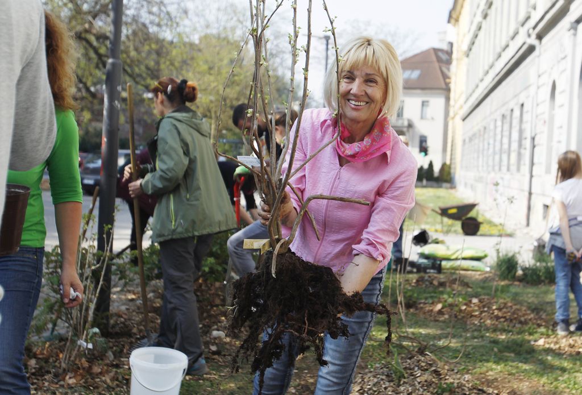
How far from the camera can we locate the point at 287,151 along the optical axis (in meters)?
2.59

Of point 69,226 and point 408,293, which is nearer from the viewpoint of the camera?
point 69,226

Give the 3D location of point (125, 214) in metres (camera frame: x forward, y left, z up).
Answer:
(16.86, 4.22, -0.44)

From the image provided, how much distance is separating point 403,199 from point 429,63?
69878mm

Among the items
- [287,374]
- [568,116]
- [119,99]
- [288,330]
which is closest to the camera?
[288,330]

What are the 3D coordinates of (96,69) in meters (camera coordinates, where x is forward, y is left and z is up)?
(17.81, 5.24, 3.47)

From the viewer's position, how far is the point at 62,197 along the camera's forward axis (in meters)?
2.50

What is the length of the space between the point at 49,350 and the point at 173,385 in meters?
1.08

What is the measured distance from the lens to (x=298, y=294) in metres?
2.26

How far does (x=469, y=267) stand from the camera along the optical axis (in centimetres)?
966

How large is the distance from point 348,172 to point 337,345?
2.34 ft

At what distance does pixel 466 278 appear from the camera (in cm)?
900

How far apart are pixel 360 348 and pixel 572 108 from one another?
11008mm

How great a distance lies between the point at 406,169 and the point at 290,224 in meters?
0.51

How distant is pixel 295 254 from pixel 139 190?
8.19ft

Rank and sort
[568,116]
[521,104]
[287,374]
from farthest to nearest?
1. [521,104]
2. [568,116]
3. [287,374]

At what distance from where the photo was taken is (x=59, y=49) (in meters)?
2.40

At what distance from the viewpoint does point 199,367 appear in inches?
176

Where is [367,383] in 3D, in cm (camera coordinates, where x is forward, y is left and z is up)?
(436, -51, -123)

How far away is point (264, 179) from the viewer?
2.36m

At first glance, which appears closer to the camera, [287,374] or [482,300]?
[287,374]

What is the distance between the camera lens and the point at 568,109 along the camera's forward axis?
12406mm

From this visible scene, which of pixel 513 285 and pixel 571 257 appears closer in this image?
pixel 571 257
